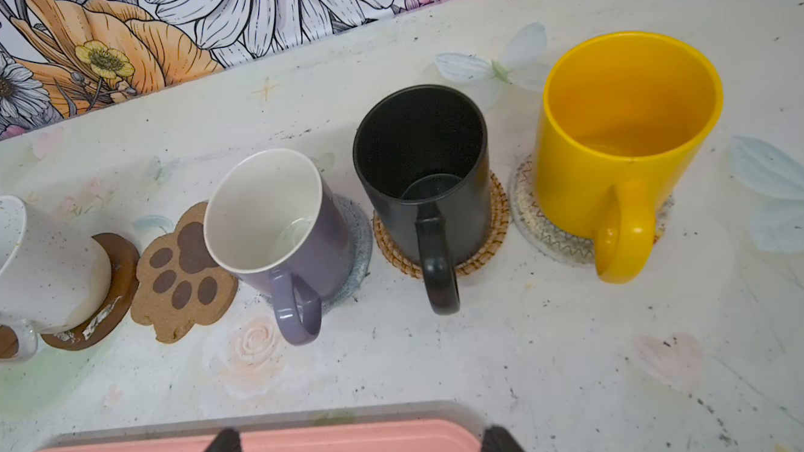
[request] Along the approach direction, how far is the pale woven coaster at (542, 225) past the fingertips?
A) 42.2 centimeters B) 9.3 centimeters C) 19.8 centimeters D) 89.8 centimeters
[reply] C
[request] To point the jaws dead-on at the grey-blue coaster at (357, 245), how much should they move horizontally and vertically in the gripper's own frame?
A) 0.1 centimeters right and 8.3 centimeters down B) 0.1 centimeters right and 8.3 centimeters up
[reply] A
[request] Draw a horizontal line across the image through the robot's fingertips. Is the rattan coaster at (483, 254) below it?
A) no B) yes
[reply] A
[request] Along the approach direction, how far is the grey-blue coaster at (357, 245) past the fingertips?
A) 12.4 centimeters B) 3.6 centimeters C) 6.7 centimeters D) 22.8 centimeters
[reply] D
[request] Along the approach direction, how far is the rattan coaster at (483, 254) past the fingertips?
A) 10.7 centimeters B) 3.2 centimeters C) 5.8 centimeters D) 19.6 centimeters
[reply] D
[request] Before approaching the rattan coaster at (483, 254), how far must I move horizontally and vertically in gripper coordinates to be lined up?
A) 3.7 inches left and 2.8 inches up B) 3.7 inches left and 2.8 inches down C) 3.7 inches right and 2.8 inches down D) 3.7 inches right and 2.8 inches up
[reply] C
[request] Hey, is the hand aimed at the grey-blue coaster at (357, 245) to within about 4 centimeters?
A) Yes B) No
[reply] B
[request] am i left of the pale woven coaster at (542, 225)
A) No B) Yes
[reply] B
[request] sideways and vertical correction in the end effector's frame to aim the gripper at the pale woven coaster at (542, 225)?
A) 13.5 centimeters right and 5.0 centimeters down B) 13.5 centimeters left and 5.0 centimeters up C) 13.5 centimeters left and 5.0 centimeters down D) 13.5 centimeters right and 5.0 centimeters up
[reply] A
